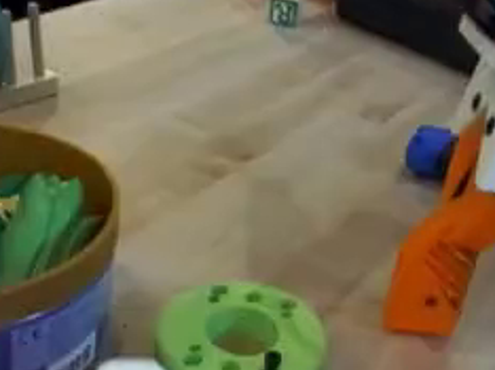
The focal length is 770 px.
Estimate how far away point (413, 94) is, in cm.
74.1
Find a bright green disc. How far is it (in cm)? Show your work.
Position in the image: (237, 326)
Endpoints: (157, 349), (324, 349)
Size in pixels = 324 − 157 = 167 px
Actual size ≈ 8.5 cm
Depth = focal length × actual size / size in pixels = 770 × 8.5 / 167 = 39.2 cm
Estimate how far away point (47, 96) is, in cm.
62.1
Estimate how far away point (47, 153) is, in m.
0.375
